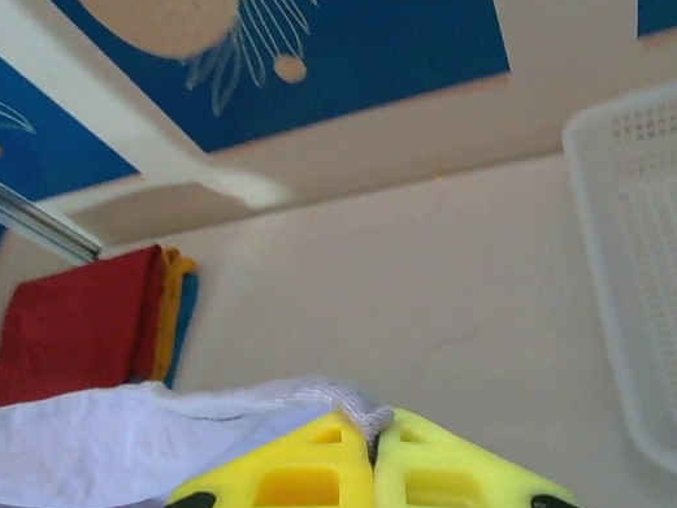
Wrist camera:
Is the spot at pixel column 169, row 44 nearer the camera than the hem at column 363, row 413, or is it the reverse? The hem at column 363, row 413.
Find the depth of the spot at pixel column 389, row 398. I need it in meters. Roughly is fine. 0.56 m.
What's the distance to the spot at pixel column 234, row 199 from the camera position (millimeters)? 800 mm.
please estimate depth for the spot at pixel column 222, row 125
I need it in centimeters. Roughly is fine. 66 cm.
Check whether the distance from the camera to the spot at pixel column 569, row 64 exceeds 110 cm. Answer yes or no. No.
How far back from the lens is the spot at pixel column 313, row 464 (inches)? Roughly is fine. 3 in.
